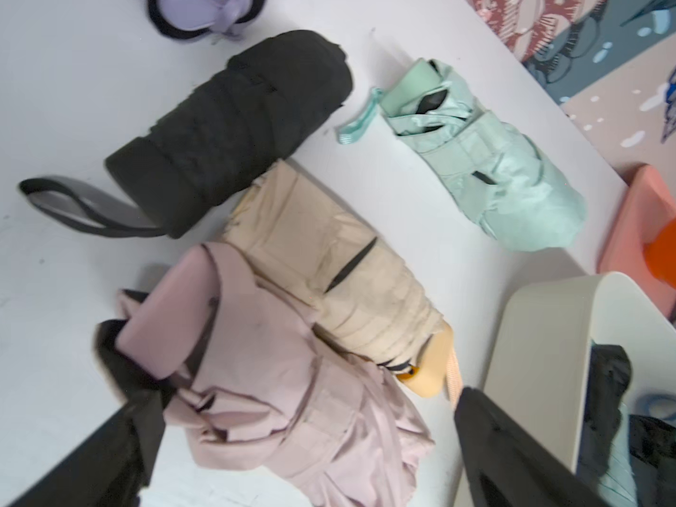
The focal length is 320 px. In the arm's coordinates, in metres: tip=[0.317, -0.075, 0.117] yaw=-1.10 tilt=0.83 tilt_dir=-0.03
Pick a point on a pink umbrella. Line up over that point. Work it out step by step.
Pink umbrella: at (254, 379)
Going straight down, the gripper lands at: (259, 373)
Gap right in the image ≈ -0.002 m
Gap up in the image ≈ -0.002 m
Image right, in the arm's axes = (cos(yaw), sin(yaw)) = (cos(-1.10), sin(-1.10)) = (0.454, -0.891)
Image up, in the arm's axes = (-sin(yaw), cos(yaw)) = (0.891, 0.454)
Move = gap right × image right + gap up × image up = -0.002 × (0.454, -0.891) + (-0.002) × (0.891, 0.454) = (-0.003, 0.001) m
Target = tip + move = (0.317, -0.075) + (-0.003, 0.001) = (0.314, -0.074) m
Length of the move = √((-0.003)² + 0.001²) = 0.003 m
Lined up before the move (within 0.02 m)? 0.003 < 0.02, so yes
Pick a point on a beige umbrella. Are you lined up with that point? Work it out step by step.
Beige umbrella: at (333, 265)
Going straight down, the gripper lands at: (259, 373)
Gap right in the image ≈ 0.047 m
Gap up in the image ≈ 0.047 m
Image right, in the arm's axes = (cos(yaw), sin(yaw)) = (cos(-1.10), sin(-1.10)) = (0.454, -0.891)
Image up, in the arm's axes = (-sin(yaw), cos(yaw)) = (0.891, 0.454)
Move = gap right × image right + gap up × image up = 0.047 × (0.454, -0.891) + 0.047 × (0.891, 0.454) = (0.063, -0.021) m
Target = tip + move = (0.317, -0.075) + (0.063, -0.021) = (0.380, -0.096) m
Length of the move = √(0.063² + (-0.021)²) = 0.066 m
Lined up (within 0.02 m)? 0.066 ≥ 0.02, so no
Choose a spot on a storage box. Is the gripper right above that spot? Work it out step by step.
Storage box: at (551, 338)
Going straight down, the gripper lands at: (259, 373)
Gap right in the image ≈ 0.222 m
Gap up in the image ≈ 0.002 m
Image right, in the arm's axes = (cos(yaw), sin(yaw)) = (cos(-1.10), sin(-1.10)) = (0.454, -0.891)
Image up, in the arm's axes = (-sin(yaw), cos(yaw)) = (0.891, 0.454)
Move = gap right × image right + gap up × image up = 0.222 × (0.454, -0.891) + 0.002 × (0.891, 0.454) = (0.103, -0.197) m
Target = tip + move = (0.317, -0.075) + (0.103, -0.197) = (0.420, -0.272) m
Length of the move = √(0.103² + (-0.197)²) = 0.222 m
Lined up (within 0.02 m)? 0.222 ≥ 0.02, so no
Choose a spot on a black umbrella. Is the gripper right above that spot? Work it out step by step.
Black umbrella: at (229, 131)
Going straight down, the gripper lands at: (259, 373)
Gap right in the image ≈ -0.012 m
Gap up in the image ≈ 0.115 m
Image right, in the arm's axes = (cos(yaw), sin(yaw)) = (cos(-1.10), sin(-1.10)) = (0.454, -0.891)
Image up, in the arm's axes = (-sin(yaw), cos(yaw)) = (0.891, 0.454)
Move = gap right × image right + gap up × image up = -0.012 × (0.454, -0.891) + 0.115 × (0.891, 0.454) = (0.097, 0.063) m
Target = tip + move = (0.317, -0.075) + (0.097, 0.063) = (0.414, -0.012) m
Length of the move = √(0.097² + 0.063²) = 0.116 m
Lined up (within 0.02 m)? 0.116 ≥ 0.02, so no
